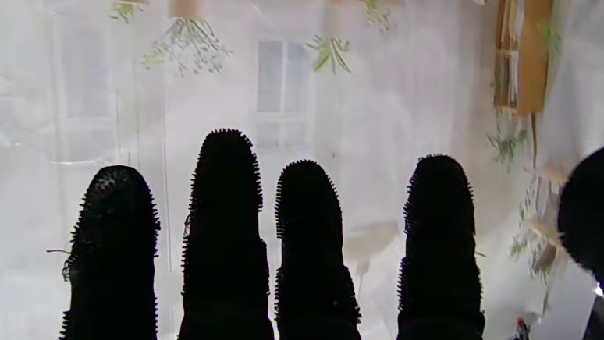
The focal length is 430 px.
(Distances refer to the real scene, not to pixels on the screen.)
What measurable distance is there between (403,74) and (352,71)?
0.113 meters

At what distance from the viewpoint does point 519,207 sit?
1024 mm

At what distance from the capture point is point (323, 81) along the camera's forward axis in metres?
0.607

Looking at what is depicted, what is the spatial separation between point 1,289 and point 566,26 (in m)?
1.233

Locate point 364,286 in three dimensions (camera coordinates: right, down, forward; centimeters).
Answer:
(11.0, 20.1, 74.2)

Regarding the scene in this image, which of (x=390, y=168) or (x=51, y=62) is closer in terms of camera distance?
(x=51, y=62)

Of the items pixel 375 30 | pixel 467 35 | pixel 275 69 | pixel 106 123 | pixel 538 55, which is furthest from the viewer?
pixel 538 55

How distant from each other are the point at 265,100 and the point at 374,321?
1.516 feet

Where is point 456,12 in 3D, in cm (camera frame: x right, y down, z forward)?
(28.3, -28.8, 75.6)

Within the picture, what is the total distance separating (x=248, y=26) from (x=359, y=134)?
0.242m

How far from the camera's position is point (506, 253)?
1061 millimetres

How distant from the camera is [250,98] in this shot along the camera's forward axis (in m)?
0.550

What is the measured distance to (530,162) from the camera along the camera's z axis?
101.5 centimetres

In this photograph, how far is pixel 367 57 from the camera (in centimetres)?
64.5

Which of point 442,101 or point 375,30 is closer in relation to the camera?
point 375,30

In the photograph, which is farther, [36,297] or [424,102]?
[424,102]

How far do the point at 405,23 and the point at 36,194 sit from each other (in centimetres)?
56.5

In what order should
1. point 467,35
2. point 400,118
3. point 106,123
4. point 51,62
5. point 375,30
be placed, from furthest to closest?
point 467,35 > point 400,118 > point 375,30 > point 106,123 > point 51,62

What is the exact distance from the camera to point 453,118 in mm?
800

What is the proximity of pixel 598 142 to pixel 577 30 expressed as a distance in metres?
0.368

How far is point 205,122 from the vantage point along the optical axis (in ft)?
1.718

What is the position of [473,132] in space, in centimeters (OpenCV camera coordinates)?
(34.7, -7.7, 84.8)

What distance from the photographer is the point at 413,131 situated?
738mm
